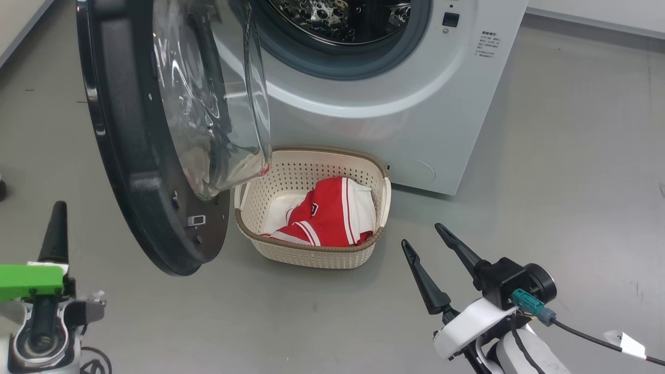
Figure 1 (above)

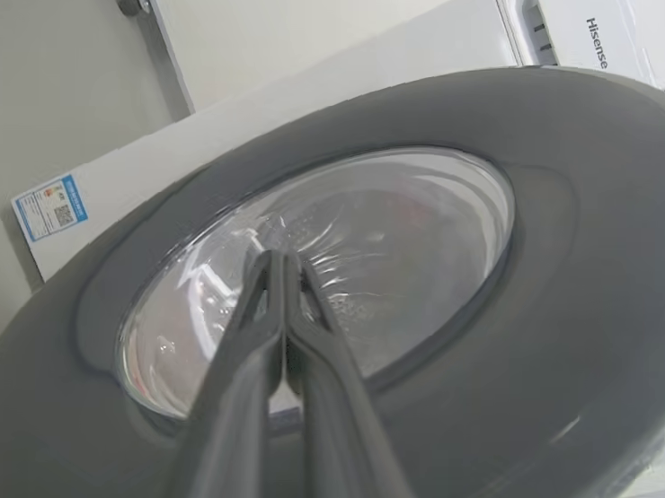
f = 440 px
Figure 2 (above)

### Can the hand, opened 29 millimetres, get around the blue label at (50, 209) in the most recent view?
No

